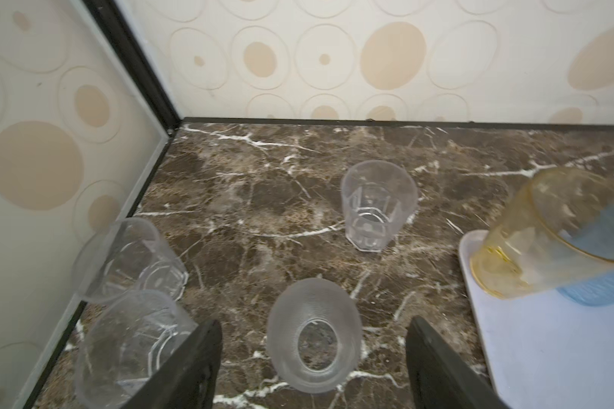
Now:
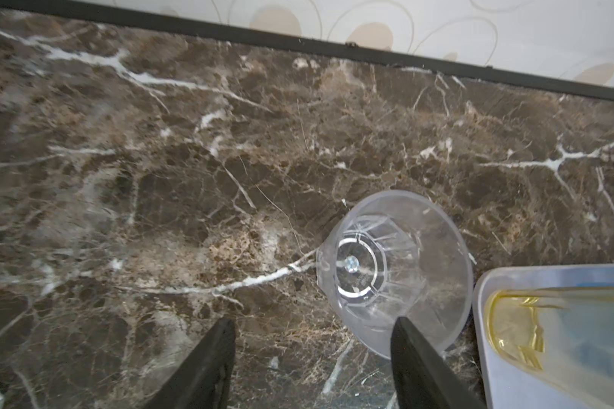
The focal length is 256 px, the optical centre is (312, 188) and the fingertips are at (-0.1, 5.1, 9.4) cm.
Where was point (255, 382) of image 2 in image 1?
[308, 285]
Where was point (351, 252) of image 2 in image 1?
[367, 220]
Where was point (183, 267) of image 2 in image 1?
[272, 224]
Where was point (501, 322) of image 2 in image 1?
[484, 269]
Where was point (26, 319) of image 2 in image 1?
[200, 243]
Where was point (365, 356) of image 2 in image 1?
[378, 280]
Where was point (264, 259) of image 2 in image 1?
[315, 223]
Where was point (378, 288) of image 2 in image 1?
[385, 241]
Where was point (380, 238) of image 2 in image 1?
[387, 213]
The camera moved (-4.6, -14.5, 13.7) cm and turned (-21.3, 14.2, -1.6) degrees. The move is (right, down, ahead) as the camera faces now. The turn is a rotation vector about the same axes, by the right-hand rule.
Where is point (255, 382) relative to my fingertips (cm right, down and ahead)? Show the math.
In image 1: (308, 285)
Lens distortion: small
With the camera's turn undone = (308, 285) rotated by (21.3, -14.2, 1.6) degrees = (243, 186)
Disparity in y = 186 - 382 = -196 px
Pixels from centre = 186 - 188 = -2 px
Depth = (focal length * move down - pixels from centre * move ahead) / disparity = (256 * (-14.5) - (-2) * 13.7) / (-196) = (-3712 - (-27.4)) / (-196) = -3684.6 / (-196) = 18.8 cm
Right of the camera ≈ -4.2 cm
Down from the camera ≈ 13.4 cm
Offset = (right, down, depth) - fingertips = (-4.2, 13.4, 18.8) - (-0.1, 5.1, 9.4) = (-4.1, 8.3, 9.4) cm
Is that point where the fingertips would close? no
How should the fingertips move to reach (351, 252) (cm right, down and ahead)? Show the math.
In image 1: (367, 220)
Lens distortion: small
With the camera's turn undone = (367, 220) rotated by (21.3, -14.2, 1.6) degrees = (303, 124)
Disparity in y = 124 - 252 = -128 px
Pixels from centre = 124 - 188 = -64 px
Depth = (focal length * move down - pixels from centre * move ahead) / disparity = (256 * (-14.5) - (-64) * 13.7) / (-128) = (-3712 - (-876.8)) / (-128) = -2835.2 / (-128) = 22.1 cm
Right of the camera ≈ 3.4 cm
Down from the camera ≈ 5.1 cm
Offset = (right, down, depth) - fingertips = (3.4, 5.1, 22.1) - (-0.1, 5.1, 9.4) = (3.5, 0.0, 12.7) cm
Is that point where the fingertips would close? no
